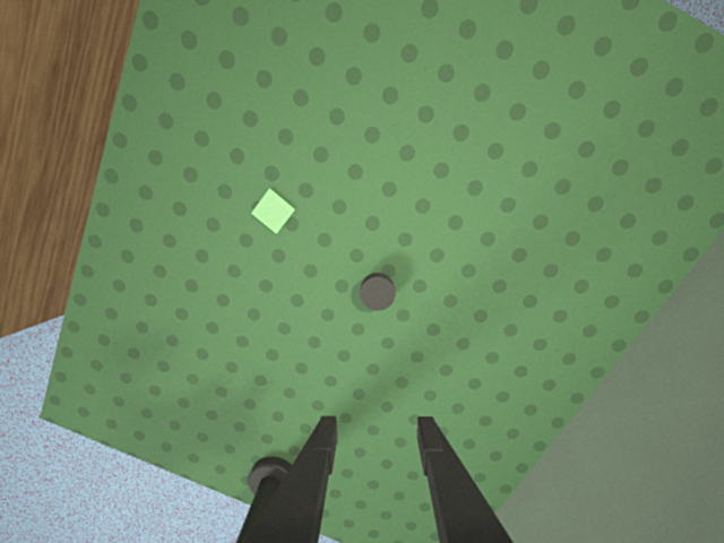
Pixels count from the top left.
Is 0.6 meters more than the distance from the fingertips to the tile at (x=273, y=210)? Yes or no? Yes
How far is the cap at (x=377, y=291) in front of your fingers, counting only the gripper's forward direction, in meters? 0.286 meters
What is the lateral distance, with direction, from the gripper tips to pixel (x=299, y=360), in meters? Left 0.129 meters
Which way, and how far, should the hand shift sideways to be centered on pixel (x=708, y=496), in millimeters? Right 370 millimeters
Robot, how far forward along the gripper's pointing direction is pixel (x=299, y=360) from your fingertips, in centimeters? 31.9 centimeters
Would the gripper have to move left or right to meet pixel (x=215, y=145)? Left
